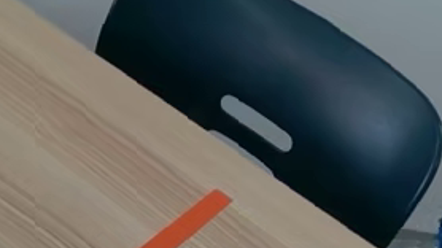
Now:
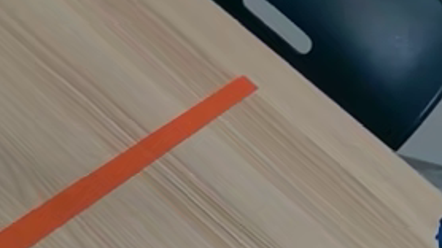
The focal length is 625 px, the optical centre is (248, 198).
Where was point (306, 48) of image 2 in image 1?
[287, 146]
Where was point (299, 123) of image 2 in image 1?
[278, 232]
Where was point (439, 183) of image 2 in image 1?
out of view
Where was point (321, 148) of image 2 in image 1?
out of view
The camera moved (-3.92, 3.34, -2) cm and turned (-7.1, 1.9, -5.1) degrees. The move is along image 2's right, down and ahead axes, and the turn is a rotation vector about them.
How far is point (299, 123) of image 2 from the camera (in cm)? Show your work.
In image 1: (278, 232)
Lens distortion: small
Without the rotation = (278, 232) rotated by (7.1, -1.9, 5.1) degrees = (258, 156)
Shift in x = 258 - 299 = -41 px
Pixels from centre = 258 - 248 = 10 px
Depth = (focal length · move right - pixels from centre · move ahead) / shift = (625 · (-3.92) - 10 · (-2)) / (-41) = (-2450 - (-20)) / (-41) = -2430 / (-41) = 59.3 cm
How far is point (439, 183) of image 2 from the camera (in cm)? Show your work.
In image 1: out of view, so can't triangulate
Depth by eye ≈ 188.8 cm
